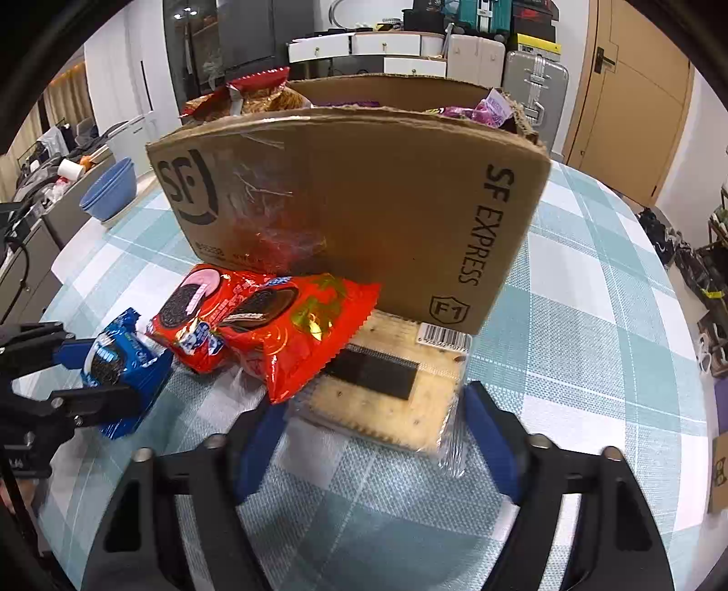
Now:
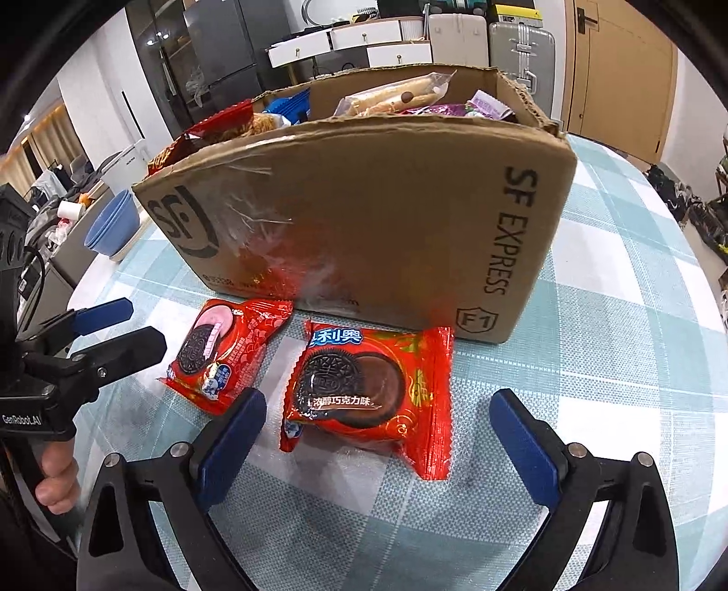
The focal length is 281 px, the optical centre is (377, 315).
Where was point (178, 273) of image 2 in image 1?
[169, 241]
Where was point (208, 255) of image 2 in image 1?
[205, 222]
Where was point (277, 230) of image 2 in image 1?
[277, 203]
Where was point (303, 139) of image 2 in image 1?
[317, 121]
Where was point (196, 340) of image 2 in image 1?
[180, 297]
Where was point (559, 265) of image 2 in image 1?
[535, 277]
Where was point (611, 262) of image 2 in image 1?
[587, 282]
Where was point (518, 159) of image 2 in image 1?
[498, 159]
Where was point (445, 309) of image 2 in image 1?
[420, 296]
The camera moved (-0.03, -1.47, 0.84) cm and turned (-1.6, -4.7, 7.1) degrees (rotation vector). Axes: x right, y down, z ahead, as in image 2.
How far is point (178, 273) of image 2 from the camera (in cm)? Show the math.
Same point in image 1: (169, 241)
Lens distortion: too large to triangulate
Estimated depth ≈ 25.3 cm
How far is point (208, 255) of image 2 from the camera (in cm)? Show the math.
Same point in image 1: (205, 222)
Lens distortion: too large to triangulate
Estimated depth ≈ 15.6 cm
